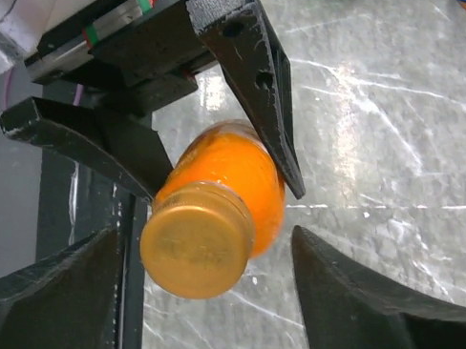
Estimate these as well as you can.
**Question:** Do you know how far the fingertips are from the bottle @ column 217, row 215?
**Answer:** Approximately 0.025 m.

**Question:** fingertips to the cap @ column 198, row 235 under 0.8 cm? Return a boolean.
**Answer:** false

